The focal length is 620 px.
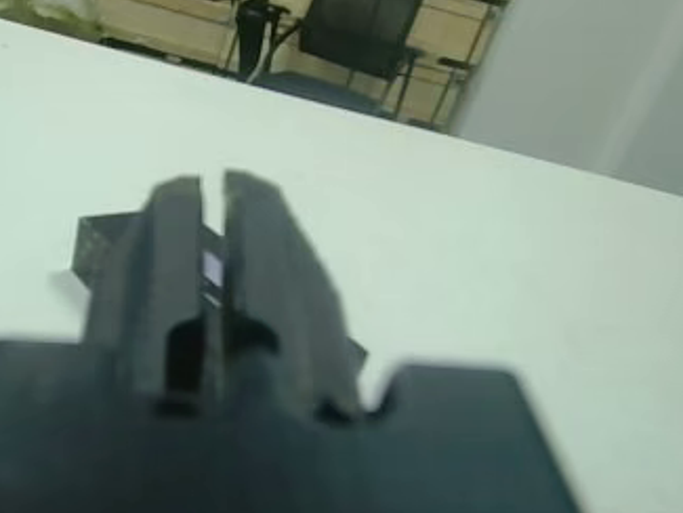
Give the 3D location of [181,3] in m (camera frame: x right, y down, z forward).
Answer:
(-0.686, -1.111, 2.605)

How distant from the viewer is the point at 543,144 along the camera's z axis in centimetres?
294.9

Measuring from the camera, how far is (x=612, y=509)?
0.24m

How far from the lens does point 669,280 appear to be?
49.4cm

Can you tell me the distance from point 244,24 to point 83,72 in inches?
78.46

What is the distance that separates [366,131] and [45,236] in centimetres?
40.9

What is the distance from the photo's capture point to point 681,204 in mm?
749

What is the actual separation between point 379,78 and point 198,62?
2.661 ft

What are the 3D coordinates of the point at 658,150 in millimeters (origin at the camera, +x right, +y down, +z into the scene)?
(1325, -458, 2975)

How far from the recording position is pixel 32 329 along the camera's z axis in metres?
0.20

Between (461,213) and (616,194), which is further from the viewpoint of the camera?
(616,194)

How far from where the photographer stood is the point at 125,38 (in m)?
2.61

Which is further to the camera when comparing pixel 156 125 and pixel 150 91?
pixel 150 91

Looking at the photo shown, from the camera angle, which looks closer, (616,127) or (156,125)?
(156,125)

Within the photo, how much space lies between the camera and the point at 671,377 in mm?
351

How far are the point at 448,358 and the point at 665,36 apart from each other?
2899mm

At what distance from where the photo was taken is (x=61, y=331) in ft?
0.69
